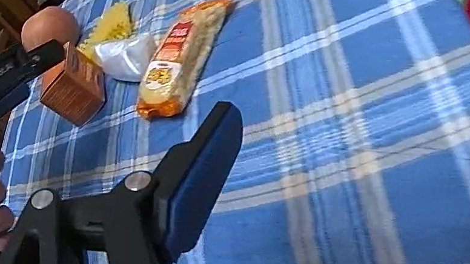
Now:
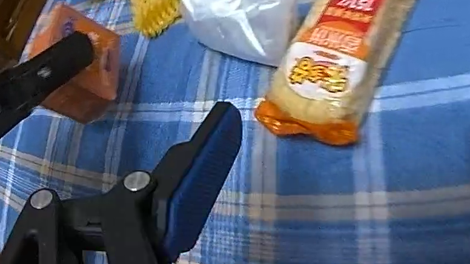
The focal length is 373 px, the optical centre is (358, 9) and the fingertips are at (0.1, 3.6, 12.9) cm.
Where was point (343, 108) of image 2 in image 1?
[169, 92]
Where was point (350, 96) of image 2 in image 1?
[172, 85]
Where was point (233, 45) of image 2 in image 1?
[124, 72]
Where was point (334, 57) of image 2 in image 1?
[166, 65]
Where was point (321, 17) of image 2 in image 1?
[163, 44]
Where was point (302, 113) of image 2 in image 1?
[150, 99]
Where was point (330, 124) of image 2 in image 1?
[163, 102]
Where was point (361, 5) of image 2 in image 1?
[182, 33]
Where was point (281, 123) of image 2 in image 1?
[147, 111]
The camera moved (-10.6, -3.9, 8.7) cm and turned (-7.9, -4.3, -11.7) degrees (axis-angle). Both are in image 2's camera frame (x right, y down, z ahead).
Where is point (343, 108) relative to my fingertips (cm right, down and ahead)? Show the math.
In image 1: (169, 92)
Lens distortion: too large to triangulate
Depth by eye ≈ 14.0 cm
Right of the camera = (x - centre x) × depth / focal length = (343 - 358) × 14.0 / 373 = -0.6 cm
Down from the camera = (y - centre y) × depth / focal length = (108 - 9) × 14.0 / 373 = 3.7 cm
Offset = (right, down, depth) - fingertips = (-0.6, 3.7, 14.0) - (0.1, 3.6, 12.9) = (-0.7, 0.1, 1.1) cm
Is that point where the fingertips would close? maybe
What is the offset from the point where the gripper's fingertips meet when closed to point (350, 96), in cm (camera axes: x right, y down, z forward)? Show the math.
In image 1: (172, 85)
Lens distortion: too large to triangulate
Depth by eye ≈ 14.2 cm
Right of the camera = (x - centre x) × depth / focal length = (350 - 358) × 14.2 / 373 = -0.3 cm
Down from the camera = (y - centre y) × depth / focal length = (96 - 9) × 14.2 / 373 = 3.3 cm
Offset = (right, down, depth) - fingertips = (-0.3, 3.3, 14.2) - (0.1, 3.6, 12.9) = (-0.4, -0.3, 1.3) cm
Is that point where the fingertips would close? maybe
